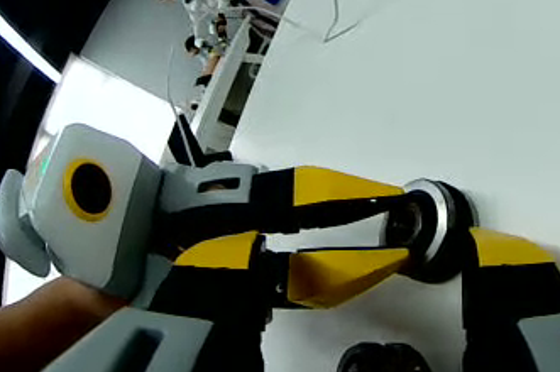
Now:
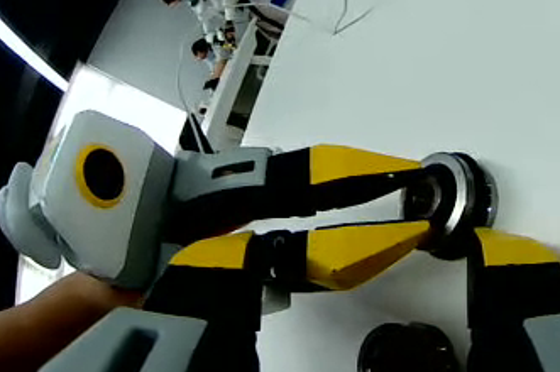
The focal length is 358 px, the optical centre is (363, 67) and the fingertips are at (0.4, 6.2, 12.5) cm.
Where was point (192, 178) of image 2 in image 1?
[178, 191]
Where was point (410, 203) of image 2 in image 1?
[391, 228]
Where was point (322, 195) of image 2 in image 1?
[305, 215]
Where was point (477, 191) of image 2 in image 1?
[458, 220]
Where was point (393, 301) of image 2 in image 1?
[371, 322]
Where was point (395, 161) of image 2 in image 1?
[377, 186]
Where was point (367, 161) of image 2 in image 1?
[350, 185]
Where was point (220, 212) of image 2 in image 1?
[206, 225]
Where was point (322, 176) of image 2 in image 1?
[305, 198]
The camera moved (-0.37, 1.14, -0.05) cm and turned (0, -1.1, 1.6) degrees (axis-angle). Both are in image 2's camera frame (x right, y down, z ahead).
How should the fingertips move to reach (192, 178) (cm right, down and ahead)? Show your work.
In image 1: (178, 191)
Lens distortion: too large to triangulate
Depth ≈ 15.8 cm
Right of the camera ≈ -8.6 cm
Down from the camera ≈ 5.5 cm
Offset = (right, down, depth) − fingertips = (-8.6, 5.5, 15.8) − (0.4, 6.2, 12.5) = (-9.0, -0.7, 3.3) cm
Would closing now pinch that exact spot? no
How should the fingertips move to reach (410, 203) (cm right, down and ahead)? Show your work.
In image 1: (391, 228)
Lens distortion: too large to triangulate
Depth ≈ 14.0 cm
Right of the camera ≈ 1.9 cm
Down from the camera ≈ 5.7 cm
Offset = (right, down, depth) − fingertips = (1.9, 5.7, 14.0) − (0.4, 6.2, 12.5) = (1.5, -0.5, 1.5) cm
Would closing now pinch that exact spot? maybe
